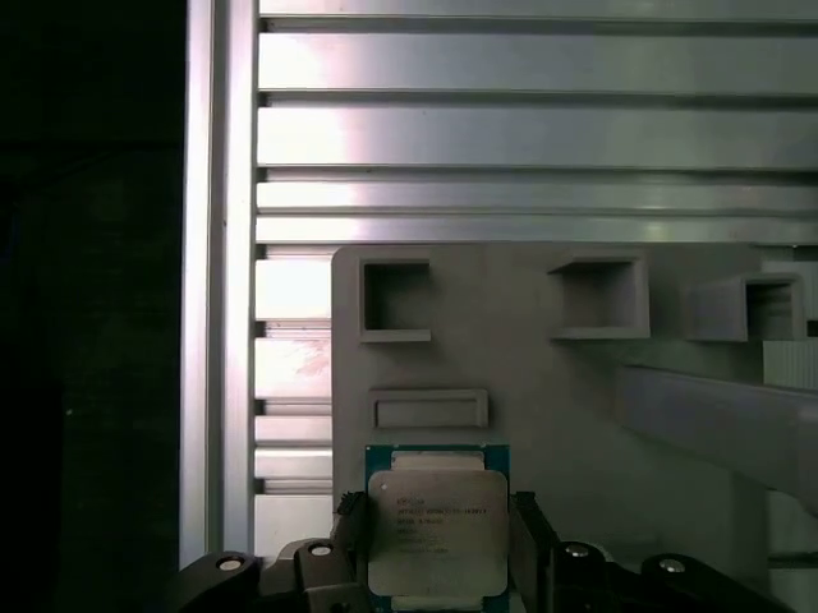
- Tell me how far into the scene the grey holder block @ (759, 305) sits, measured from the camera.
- The camera is 232 millimeters from the grey holder block @ (759, 305).
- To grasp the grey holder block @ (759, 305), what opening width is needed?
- Just about 28 millimeters.
